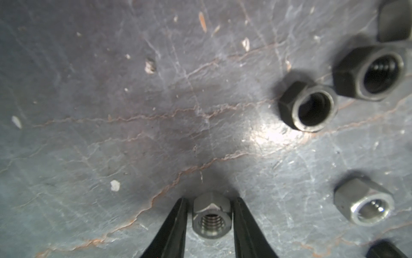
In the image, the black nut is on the right.
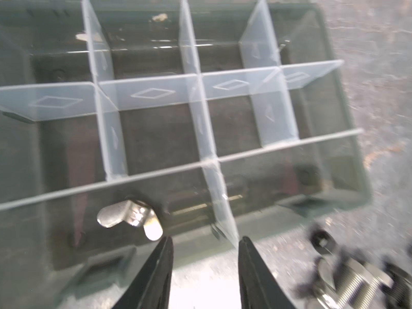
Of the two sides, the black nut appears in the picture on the right.
